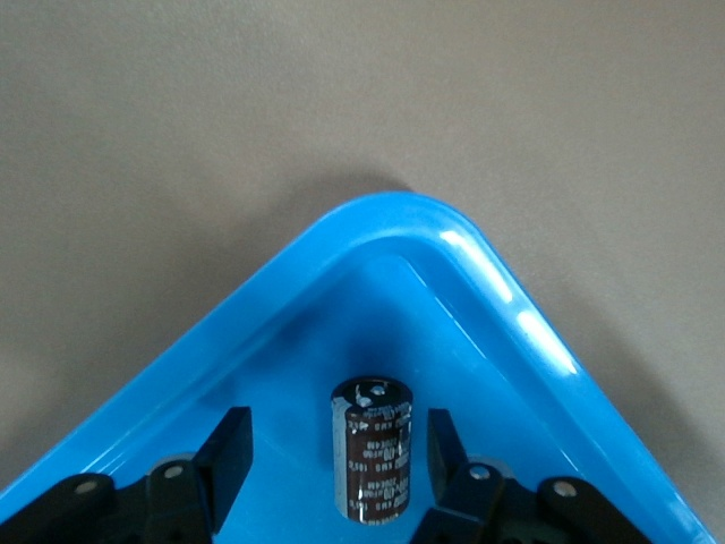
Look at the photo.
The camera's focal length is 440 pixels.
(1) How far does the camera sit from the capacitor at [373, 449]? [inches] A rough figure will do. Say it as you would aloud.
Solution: six inches
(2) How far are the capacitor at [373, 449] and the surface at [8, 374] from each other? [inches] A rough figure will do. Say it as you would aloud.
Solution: six inches
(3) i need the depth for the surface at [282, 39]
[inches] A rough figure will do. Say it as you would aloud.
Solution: six inches
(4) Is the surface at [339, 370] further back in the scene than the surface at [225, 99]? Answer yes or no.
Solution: yes
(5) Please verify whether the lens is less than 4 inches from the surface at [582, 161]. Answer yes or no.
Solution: no
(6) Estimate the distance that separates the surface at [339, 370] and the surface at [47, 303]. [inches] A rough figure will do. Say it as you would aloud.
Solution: four inches
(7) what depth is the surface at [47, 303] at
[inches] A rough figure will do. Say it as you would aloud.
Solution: six inches
